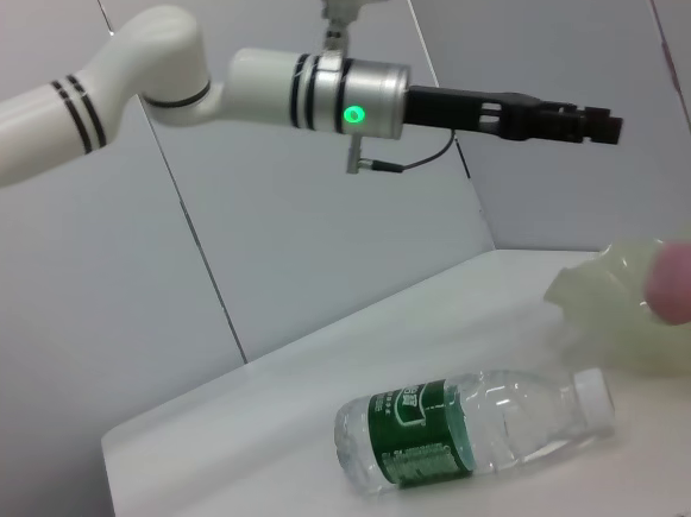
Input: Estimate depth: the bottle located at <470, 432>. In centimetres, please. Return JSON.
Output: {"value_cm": 47}
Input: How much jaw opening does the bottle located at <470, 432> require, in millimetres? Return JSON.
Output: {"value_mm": 64}
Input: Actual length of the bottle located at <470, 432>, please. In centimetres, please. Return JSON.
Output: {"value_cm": 18}
